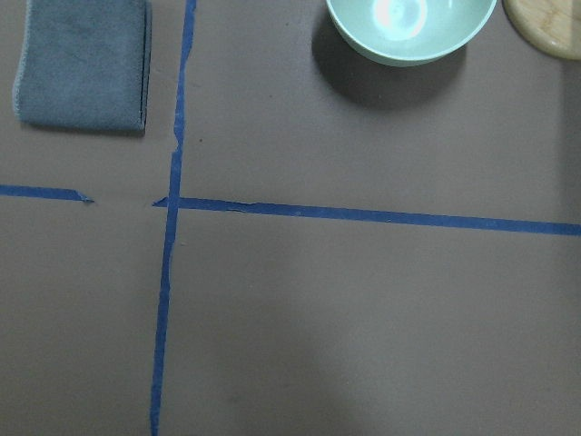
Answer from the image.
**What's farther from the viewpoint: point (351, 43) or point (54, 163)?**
Point (54, 163), I'd say.

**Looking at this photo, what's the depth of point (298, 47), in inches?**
14.8 inches.

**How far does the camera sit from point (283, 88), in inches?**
About 14.8 inches from the camera.

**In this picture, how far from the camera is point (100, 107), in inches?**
That's 14.5 inches.

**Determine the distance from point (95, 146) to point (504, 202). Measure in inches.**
About 14.5 inches.

